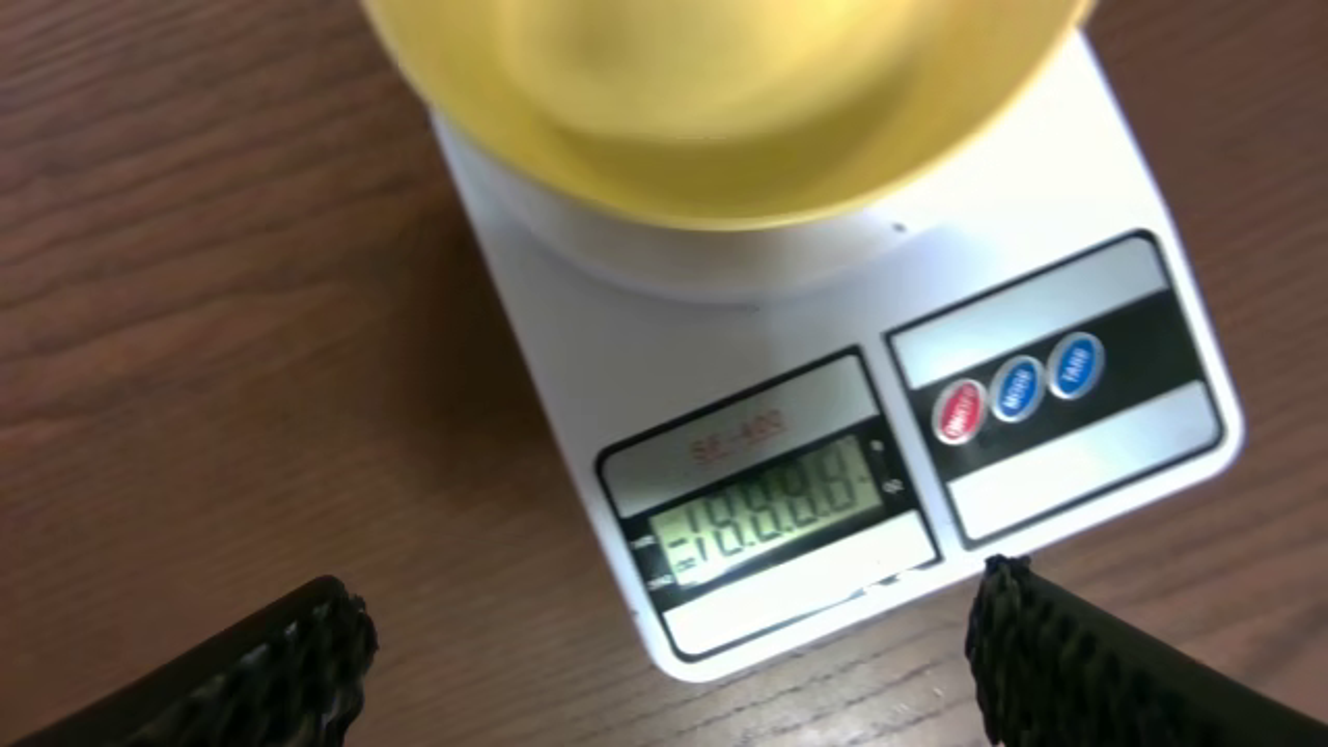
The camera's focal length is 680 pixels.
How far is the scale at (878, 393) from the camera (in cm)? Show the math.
Actual size ≈ 15.2 cm
Edge pixels: (546, 412), (1147, 173)
Apparent size = √((1147 − 546)² + (412 − 173)²) = 647 px
Depth = focal length × actual size / apparent size = 680 × 15.2 / 647 = 16.0 cm
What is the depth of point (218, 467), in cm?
18.3
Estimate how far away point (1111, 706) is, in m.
0.067
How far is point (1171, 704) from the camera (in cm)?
6.1
